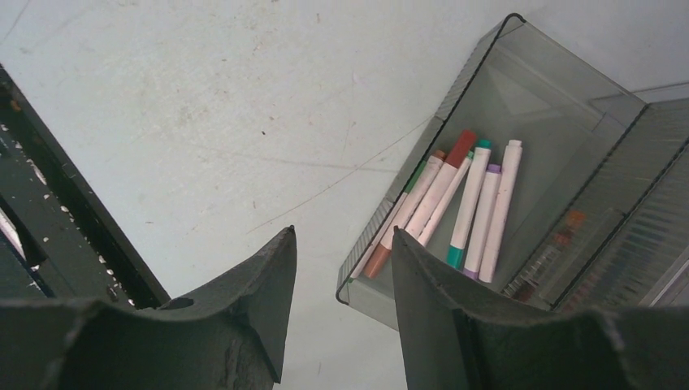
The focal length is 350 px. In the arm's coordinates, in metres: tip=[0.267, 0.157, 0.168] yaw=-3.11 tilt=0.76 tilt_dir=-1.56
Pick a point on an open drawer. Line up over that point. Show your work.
Open drawer: at (552, 122)
Where the gripper would land: (342, 191)
Gap right in the image ~ 0.181 m
Gap up in the image ~ 0.059 m
Image right, in the arm's axes = (cos(yaw), sin(yaw)) = (cos(-3.11), sin(-3.11)) = (-1.000, -0.032)
Image up, in the arm's axes = (-sin(yaw), cos(yaw)) = (0.032, -1.000)
Move = gap right * image right + gap up * image up = 0.181 * (-1.000, -0.032) + 0.059 * (0.032, -1.000) = (-0.179, -0.065) m
New position = tip + move = (0.267, 0.157) + (-0.179, -0.065) = (0.088, 0.092) m
Length of the move = sqrt((-0.179)**2 + (-0.065)**2) = 0.190 m
Lined up to begin with (within 0.02 m)? 0.190 >= 0.02, so no
